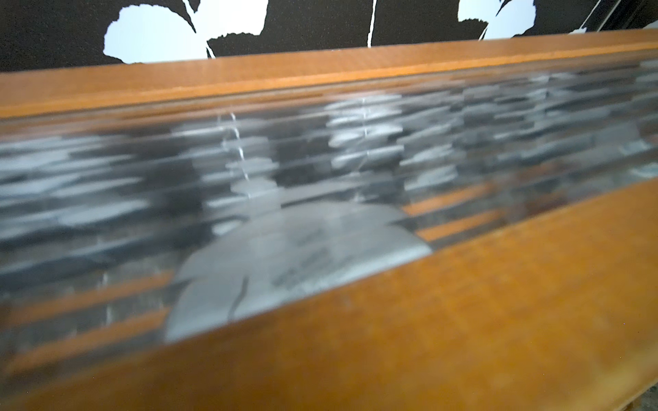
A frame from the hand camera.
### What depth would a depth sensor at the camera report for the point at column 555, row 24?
Measured from the camera, the point at column 555, row 24 is 37.7 cm away.

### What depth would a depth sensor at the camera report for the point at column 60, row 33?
Measured from the camera, the point at column 60, row 33 is 20.8 cm away.

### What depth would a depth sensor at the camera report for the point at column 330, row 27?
Measured from the camera, the point at column 330, row 27 is 27.6 cm away.

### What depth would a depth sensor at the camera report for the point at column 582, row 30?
Measured from the camera, the point at column 582, row 30 is 40.5 cm away.

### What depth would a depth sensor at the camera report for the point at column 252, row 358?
Measured from the camera, the point at column 252, row 358 is 6.5 cm away.

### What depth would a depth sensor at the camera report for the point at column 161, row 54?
Measured from the camera, the point at column 161, row 54 is 24.2 cm away.

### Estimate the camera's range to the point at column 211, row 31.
In this image, the depth of the point at column 211, row 31 is roughly 24.3 cm.

